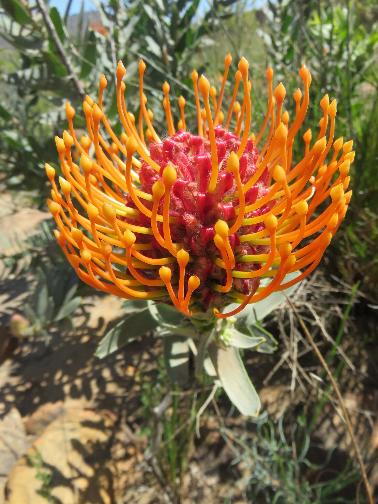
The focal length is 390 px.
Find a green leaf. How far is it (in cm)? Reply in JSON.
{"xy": [265, 303], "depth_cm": 16.8}
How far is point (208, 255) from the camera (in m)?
0.13
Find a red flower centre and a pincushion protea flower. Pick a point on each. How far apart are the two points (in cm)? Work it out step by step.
Red flower centre: pixel (204, 207), depth ≈ 12.8 cm
Pincushion protea flower: pixel (199, 198), depth ≈ 12.8 cm
Gap across the image ≈ 0.3 cm
Depth gap = 12.8 − 12.8 = 0.0 cm
Distance = √(gap across the image² + depth gap²) = √(0.3² + 0.0²) = 0.3 cm
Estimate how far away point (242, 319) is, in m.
0.16
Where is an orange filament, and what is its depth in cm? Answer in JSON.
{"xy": [211, 133], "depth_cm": 11.1}
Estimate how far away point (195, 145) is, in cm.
14.3
